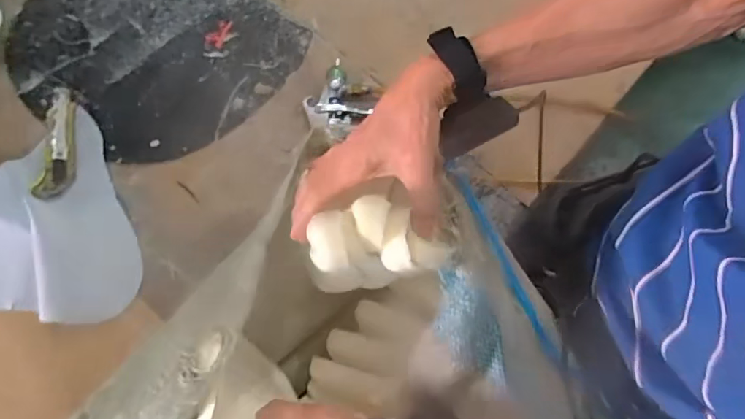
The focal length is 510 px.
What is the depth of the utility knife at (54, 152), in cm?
67.4
